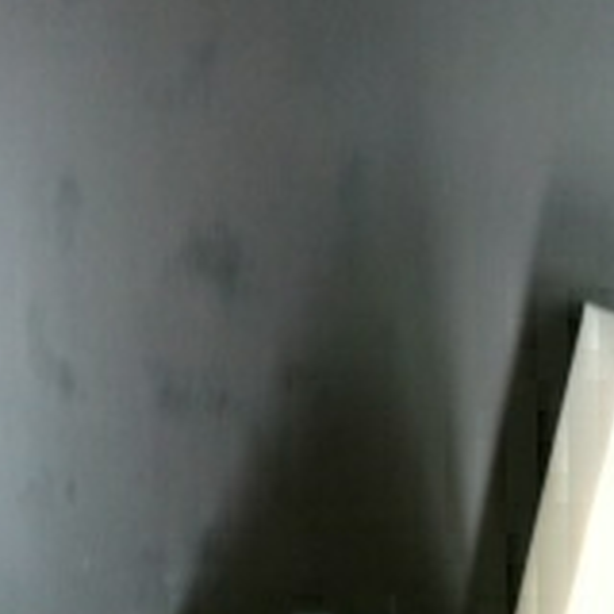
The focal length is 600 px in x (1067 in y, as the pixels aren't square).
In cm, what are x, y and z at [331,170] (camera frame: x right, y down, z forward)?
(0.7, -2.3, 17.9)

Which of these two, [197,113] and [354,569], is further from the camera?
[354,569]

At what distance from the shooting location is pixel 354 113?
17.5 centimetres

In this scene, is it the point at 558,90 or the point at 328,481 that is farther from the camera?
the point at 328,481

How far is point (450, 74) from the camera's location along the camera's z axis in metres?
0.171

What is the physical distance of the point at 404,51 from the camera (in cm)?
17.1

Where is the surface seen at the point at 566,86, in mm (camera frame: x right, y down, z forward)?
(74, -36, 170)

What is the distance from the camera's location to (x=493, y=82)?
0.171 m

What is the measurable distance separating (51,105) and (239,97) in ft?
0.173

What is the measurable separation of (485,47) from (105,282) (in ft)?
0.391

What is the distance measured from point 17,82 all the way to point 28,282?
1.33 inches

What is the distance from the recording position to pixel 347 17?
0.170 m

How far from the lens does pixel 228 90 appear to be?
0.176m

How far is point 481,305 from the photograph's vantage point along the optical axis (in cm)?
18.6

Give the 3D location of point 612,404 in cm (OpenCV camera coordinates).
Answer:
(8.5, 1.5, 16.3)

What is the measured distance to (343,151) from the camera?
0.178 metres

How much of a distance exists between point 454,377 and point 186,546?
96 millimetres

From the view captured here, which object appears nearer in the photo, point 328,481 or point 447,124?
point 447,124

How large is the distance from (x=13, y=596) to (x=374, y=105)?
156mm

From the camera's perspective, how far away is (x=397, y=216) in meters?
0.181

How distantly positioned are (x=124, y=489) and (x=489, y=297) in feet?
0.407
